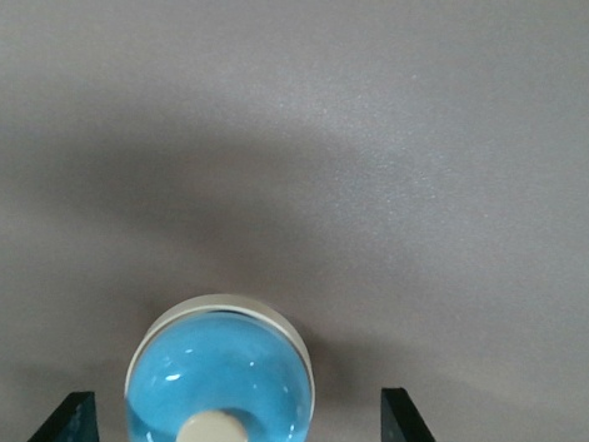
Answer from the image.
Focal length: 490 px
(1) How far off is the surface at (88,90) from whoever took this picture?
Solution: roughly 155 millimeters
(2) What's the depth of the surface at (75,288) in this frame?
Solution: roughly 162 millimeters
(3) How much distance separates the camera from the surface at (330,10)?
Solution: roughly 157 millimeters
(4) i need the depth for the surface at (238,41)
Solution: roughly 157 millimeters
